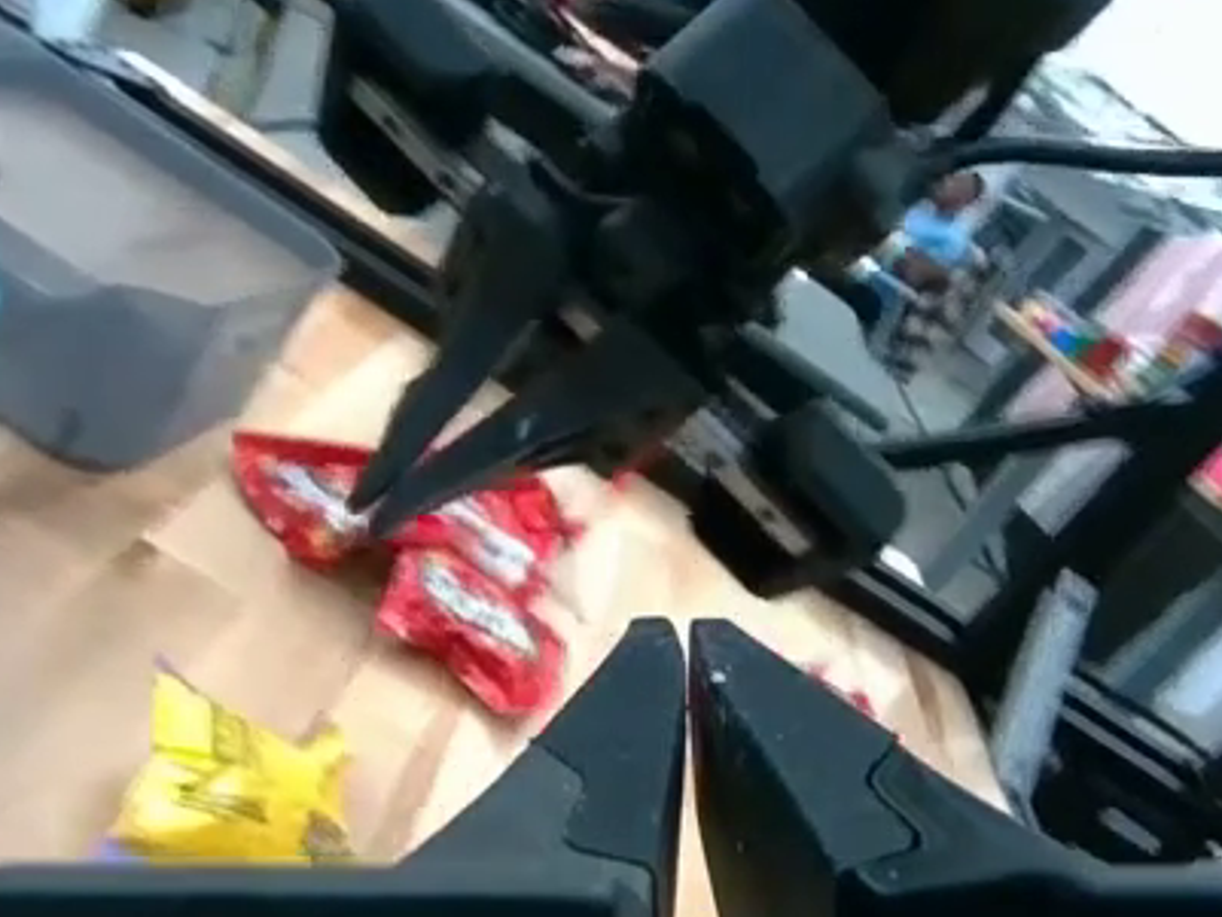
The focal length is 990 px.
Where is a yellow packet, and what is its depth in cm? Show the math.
Location: (233, 793)
Edges: (150, 762), (343, 817)
Span in the image = √((343 − 150)² + (817 − 762)²) = 201 px
Real span ≈ 5.4 cm
Distance = focal length × real span / span in the image = 990 × 5.4 / 201 = 26.6 cm
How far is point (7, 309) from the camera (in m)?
0.330
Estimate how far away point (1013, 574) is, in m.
0.672
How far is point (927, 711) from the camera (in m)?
0.612
